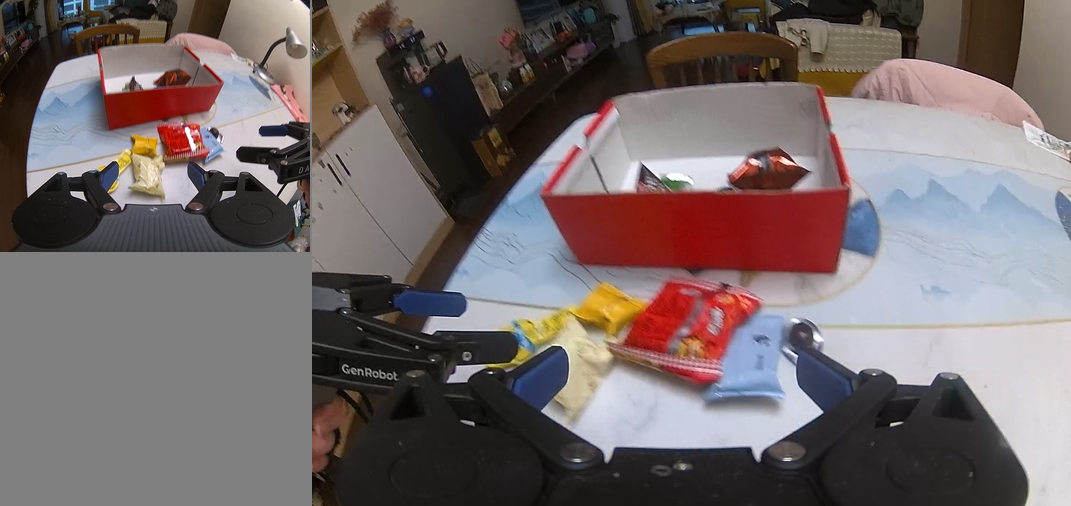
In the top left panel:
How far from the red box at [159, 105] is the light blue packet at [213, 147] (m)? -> approx. 0.150 metres
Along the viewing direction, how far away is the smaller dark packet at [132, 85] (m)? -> approx. 0.333 metres
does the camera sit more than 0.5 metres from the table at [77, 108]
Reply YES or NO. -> NO
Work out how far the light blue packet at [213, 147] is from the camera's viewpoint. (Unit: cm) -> approx. 29.9 centimetres
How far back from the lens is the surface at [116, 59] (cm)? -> approx. 39.0 centimetres
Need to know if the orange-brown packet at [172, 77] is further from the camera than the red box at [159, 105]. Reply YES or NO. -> YES
